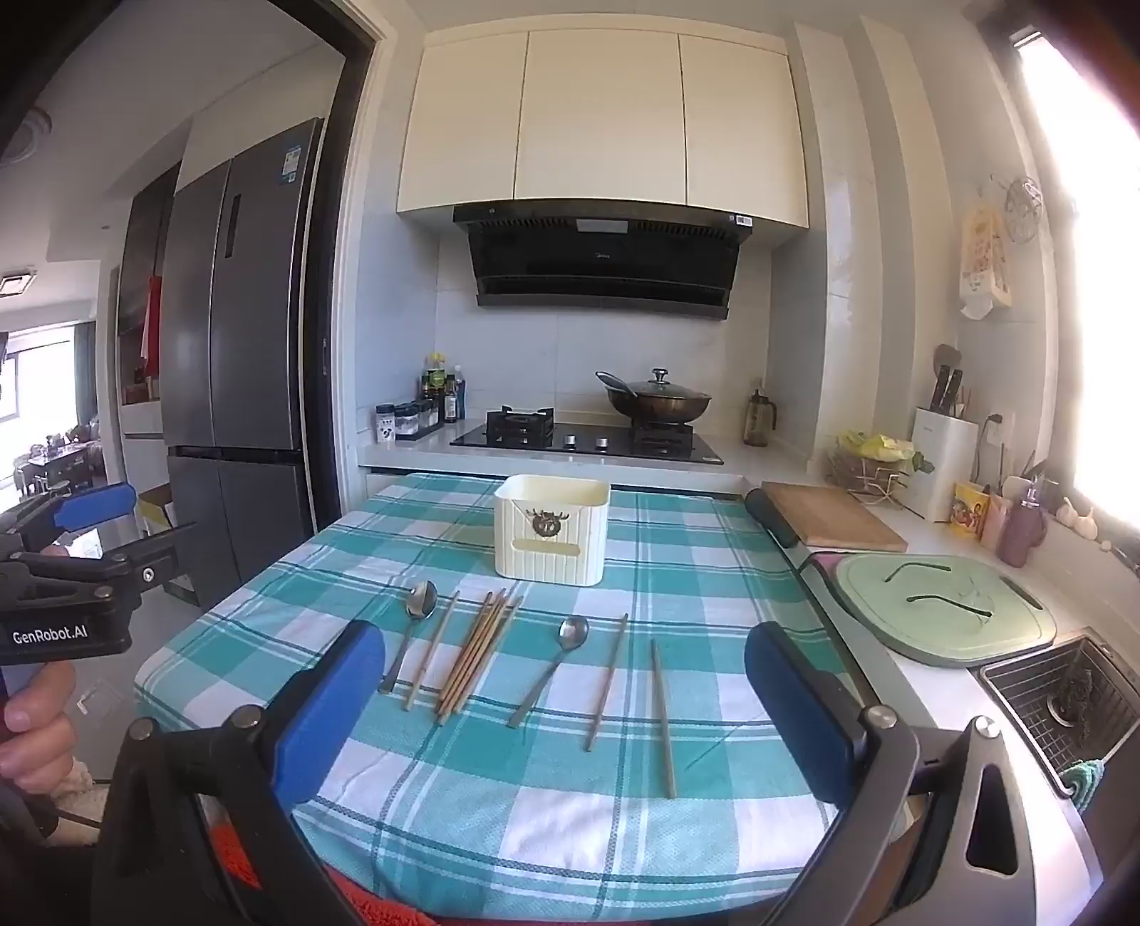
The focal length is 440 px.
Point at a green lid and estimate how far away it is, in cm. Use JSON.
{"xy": [928, 596], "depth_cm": 40.3}
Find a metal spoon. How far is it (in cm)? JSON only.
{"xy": [571, 635], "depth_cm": 49.2}
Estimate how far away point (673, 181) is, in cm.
98.4
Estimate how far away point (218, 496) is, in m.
1.195
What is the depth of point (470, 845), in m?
0.236
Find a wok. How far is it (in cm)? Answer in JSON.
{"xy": [655, 399], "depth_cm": 116.4}
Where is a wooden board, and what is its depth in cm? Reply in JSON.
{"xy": [825, 516], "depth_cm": 70.3}
